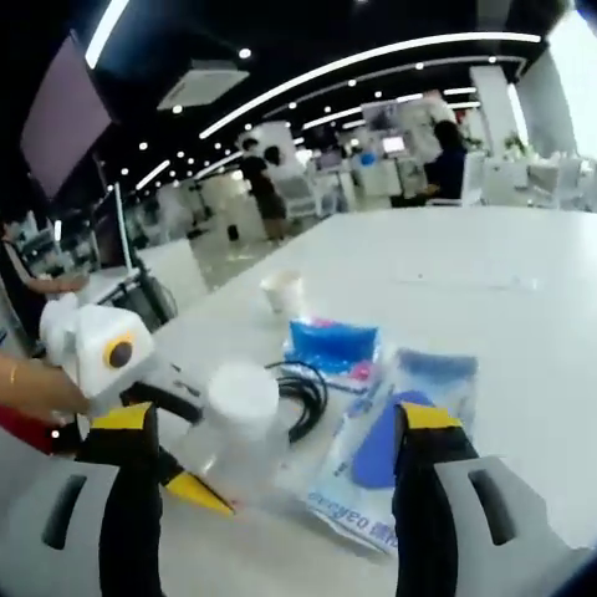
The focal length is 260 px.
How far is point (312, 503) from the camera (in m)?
0.154
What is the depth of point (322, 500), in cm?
15.8
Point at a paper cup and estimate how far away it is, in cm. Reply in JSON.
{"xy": [284, 289], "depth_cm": 40.1}
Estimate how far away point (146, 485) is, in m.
0.060
